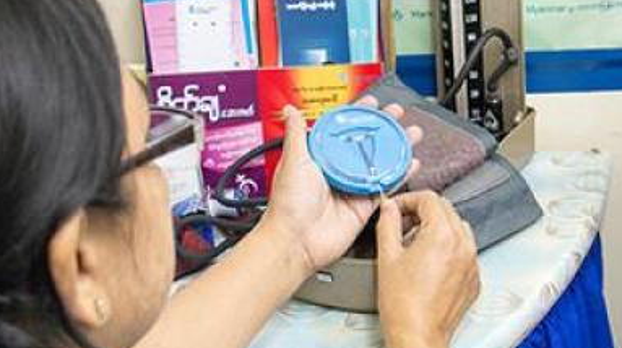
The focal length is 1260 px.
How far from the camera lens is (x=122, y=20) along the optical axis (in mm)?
1741

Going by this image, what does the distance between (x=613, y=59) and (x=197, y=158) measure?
1.90ft

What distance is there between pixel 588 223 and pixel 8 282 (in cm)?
83

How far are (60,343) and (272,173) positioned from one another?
2.36 feet

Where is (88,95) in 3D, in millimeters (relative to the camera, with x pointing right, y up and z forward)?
(-122, 44, 711)

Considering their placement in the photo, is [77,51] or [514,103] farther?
[514,103]

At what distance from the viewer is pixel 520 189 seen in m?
1.36

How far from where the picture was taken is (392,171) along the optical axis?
1251 millimetres

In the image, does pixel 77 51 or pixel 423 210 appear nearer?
pixel 77 51

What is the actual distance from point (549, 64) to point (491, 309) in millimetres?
511

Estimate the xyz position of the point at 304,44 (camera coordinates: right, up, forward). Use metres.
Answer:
(-0.01, 0.16, 1.52)

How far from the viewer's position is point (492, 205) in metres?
1.33

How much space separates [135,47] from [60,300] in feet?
3.44

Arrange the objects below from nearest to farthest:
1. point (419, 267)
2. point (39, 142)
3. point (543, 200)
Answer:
1. point (39, 142)
2. point (419, 267)
3. point (543, 200)

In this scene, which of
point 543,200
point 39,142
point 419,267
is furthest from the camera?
point 543,200

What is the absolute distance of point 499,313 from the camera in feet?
4.04

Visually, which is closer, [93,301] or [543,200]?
[93,301]

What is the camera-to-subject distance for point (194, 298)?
3.84 ft

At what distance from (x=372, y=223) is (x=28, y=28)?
0.62 metres

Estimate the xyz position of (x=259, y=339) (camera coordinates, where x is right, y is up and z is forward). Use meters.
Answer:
(-0.05, -0.16, 1.26)

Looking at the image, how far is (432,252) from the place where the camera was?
3.89 feet

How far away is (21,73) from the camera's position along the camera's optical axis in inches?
26.8

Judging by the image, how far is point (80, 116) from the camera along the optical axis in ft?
2.31
